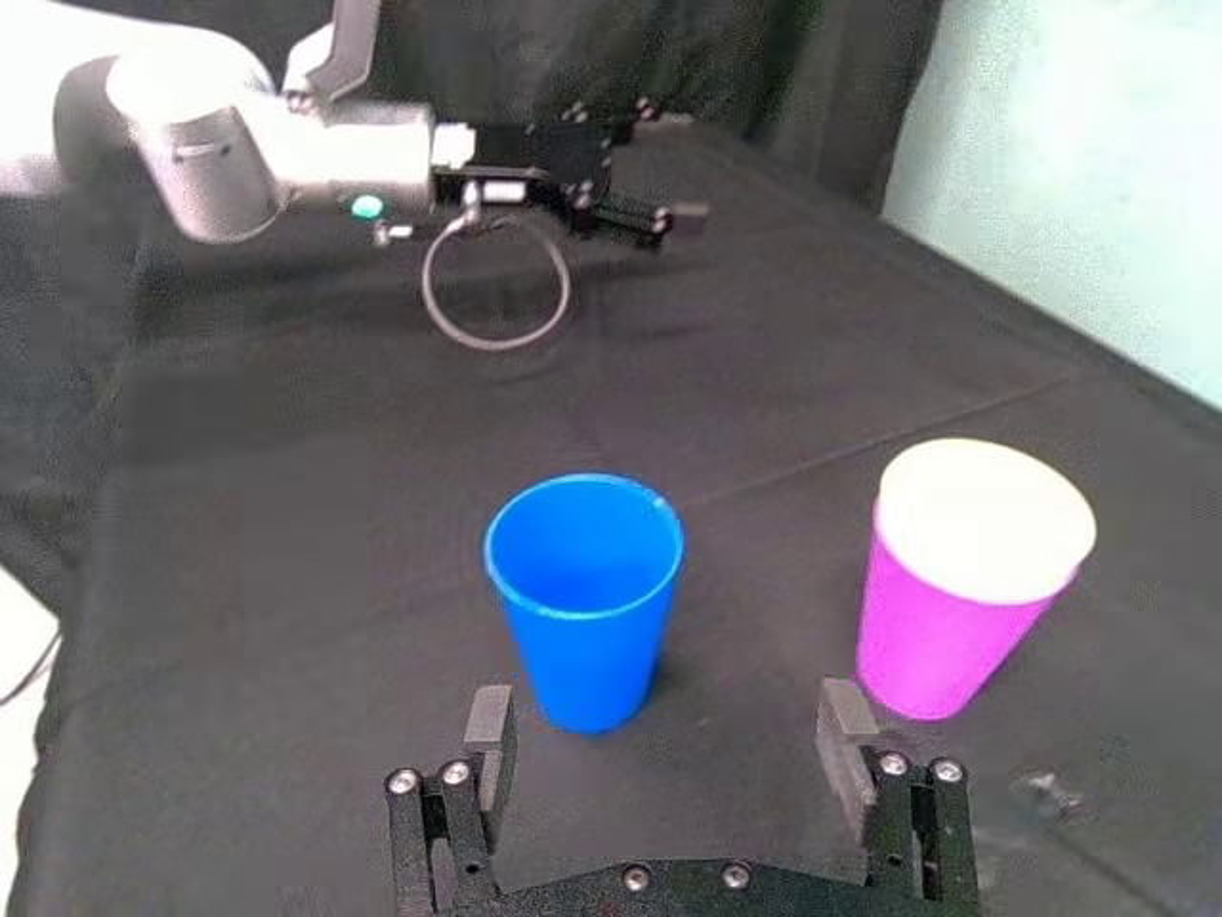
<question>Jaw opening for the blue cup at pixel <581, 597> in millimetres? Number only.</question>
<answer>58</answer>
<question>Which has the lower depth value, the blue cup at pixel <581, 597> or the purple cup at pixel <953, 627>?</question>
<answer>purple cup</answer>
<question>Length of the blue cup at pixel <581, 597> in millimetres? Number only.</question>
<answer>89</answer>
